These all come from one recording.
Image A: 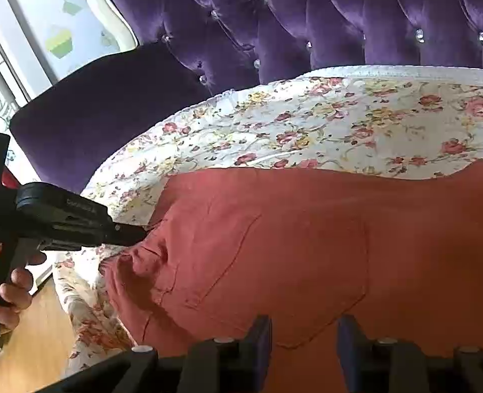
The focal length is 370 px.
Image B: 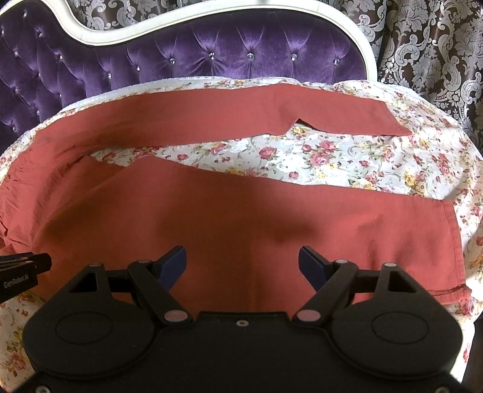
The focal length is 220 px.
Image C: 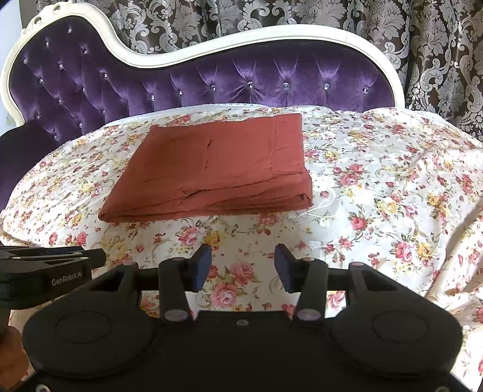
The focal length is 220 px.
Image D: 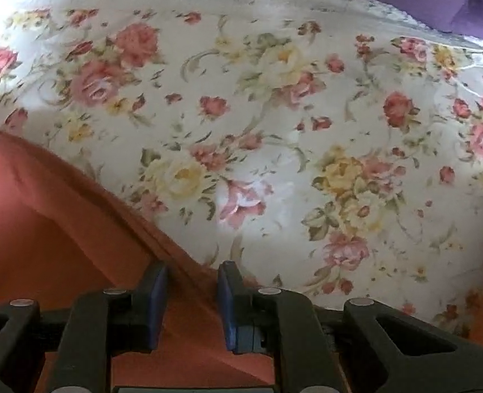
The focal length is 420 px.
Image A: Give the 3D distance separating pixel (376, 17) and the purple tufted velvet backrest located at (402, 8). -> 4.5 centimeters
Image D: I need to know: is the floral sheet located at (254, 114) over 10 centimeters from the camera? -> yep
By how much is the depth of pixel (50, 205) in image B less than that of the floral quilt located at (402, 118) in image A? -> 12.3 centimeters
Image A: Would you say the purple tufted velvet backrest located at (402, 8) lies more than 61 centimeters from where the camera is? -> nope
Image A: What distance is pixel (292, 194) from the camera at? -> 30.7 centimeters
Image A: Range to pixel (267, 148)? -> 43.6 centimeters
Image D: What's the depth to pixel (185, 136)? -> 21.8 centimeters
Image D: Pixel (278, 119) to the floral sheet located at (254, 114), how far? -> 1.3 centimeters
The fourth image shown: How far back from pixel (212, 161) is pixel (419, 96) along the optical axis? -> 3.9 centimeters
